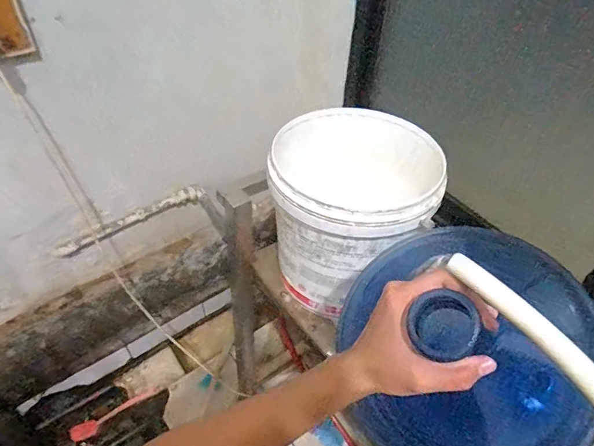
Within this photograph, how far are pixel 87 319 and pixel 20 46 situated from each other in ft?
2.599

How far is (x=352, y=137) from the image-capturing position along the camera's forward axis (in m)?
0.803

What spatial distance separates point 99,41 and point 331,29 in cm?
66.0

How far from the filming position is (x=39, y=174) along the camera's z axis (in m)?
1.020

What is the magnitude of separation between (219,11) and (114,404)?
134.8 centimetres

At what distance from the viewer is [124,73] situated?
3.336 ft

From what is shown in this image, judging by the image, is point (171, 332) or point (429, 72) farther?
point (171, 332)

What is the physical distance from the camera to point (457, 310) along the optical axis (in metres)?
0.320

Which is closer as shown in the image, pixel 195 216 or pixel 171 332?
pixel 195 216

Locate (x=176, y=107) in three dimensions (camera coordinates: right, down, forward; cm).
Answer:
(-32.8, -31.5, 115.8)

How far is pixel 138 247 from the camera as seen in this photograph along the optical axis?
1.262m

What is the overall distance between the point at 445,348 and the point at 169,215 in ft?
3.525

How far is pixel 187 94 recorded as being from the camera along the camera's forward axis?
116.9 cm

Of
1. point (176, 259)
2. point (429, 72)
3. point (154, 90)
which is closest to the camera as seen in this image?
point (429, 72)

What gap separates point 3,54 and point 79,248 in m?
0.535

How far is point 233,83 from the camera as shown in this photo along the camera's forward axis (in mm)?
1242

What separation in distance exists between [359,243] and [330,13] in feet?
2.788

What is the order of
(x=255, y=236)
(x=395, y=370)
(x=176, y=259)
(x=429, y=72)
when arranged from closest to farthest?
(x=395, y=370) < (x=429, y=72) < (x=176, y=259) < (x=255, y=236)

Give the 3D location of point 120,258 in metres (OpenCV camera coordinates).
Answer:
(-0.518, 0.104, 1.242)

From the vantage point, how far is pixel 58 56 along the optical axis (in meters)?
0.860

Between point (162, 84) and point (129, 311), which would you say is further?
point (129, 311)

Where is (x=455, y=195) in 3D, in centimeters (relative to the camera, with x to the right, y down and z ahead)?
(37.9, -6.6, 101.2)

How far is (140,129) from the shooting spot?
3.643 feet
